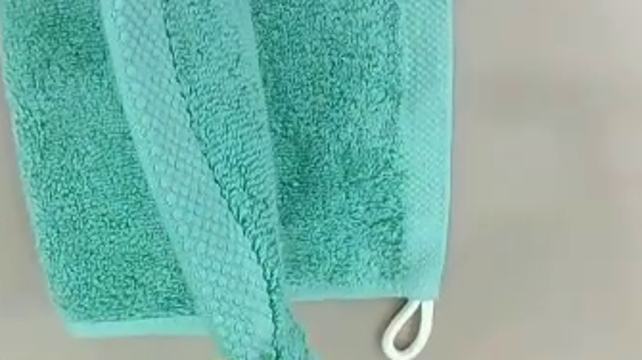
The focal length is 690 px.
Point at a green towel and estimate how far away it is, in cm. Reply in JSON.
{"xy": [292, 92], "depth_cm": 24.9}
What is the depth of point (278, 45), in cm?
24.4
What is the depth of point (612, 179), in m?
0.264
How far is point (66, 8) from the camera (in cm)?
24.0
